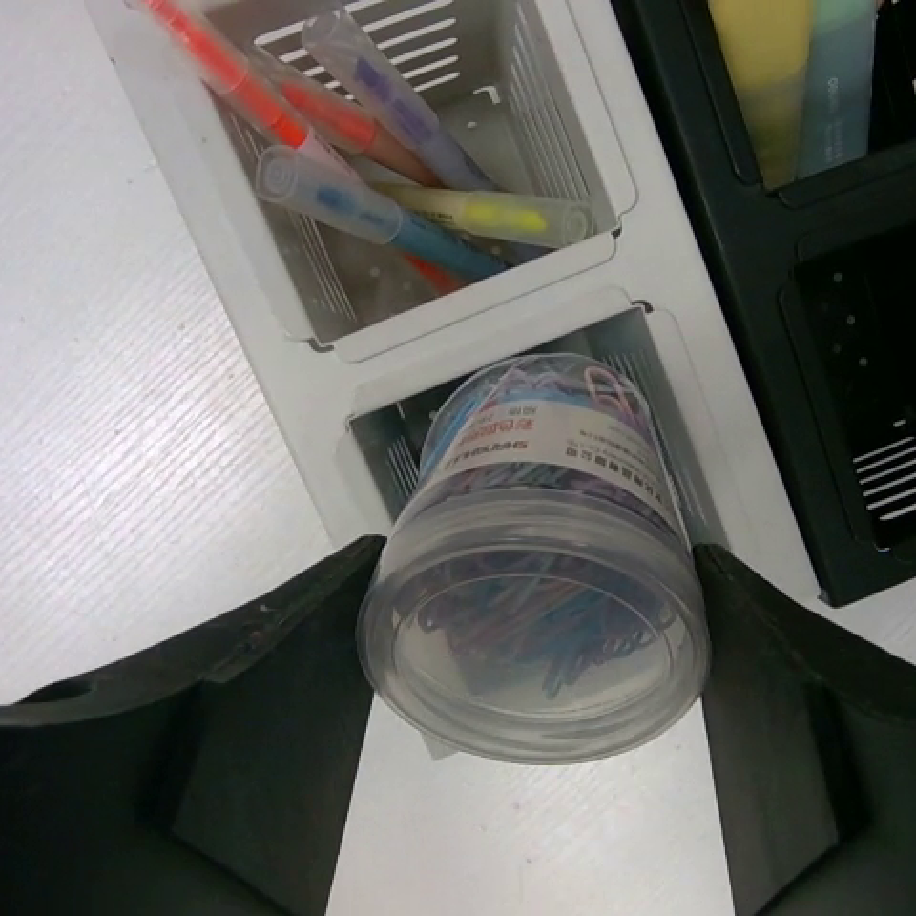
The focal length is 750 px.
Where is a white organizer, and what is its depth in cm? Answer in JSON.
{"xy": [562, 132], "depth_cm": 18.7}
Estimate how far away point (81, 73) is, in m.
0.269
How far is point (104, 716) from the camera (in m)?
0.060
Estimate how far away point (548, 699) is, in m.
0.127
